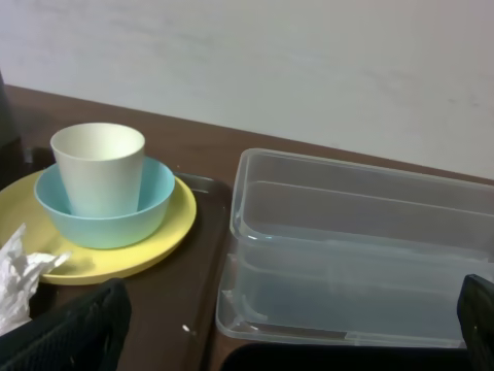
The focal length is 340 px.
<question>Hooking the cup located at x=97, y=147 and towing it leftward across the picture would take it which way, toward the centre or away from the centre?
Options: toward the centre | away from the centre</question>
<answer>away from the centre</answer>
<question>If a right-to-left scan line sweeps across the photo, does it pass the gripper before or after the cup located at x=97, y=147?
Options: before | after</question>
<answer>before</answer>
